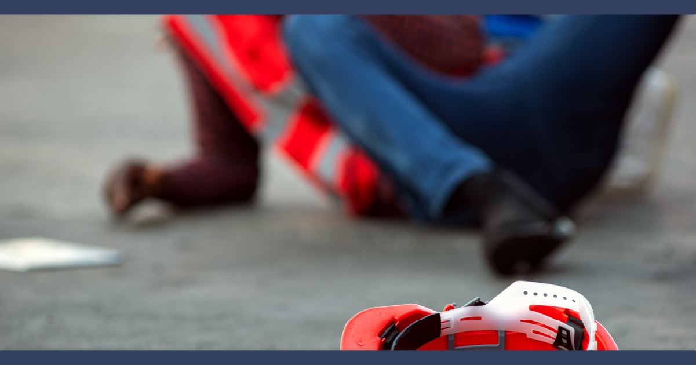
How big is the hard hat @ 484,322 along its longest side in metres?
~0.26 m.

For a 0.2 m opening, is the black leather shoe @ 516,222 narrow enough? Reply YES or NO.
YES.

